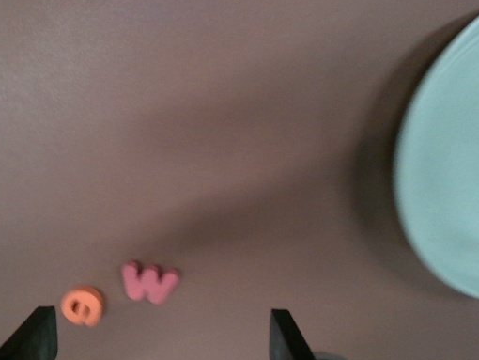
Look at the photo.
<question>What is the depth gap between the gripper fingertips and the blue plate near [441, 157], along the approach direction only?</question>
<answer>0.070 meters</answer>
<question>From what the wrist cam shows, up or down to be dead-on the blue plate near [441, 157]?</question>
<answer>Up</answer>
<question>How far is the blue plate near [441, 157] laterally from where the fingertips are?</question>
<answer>0.170 meters to the right</answer>
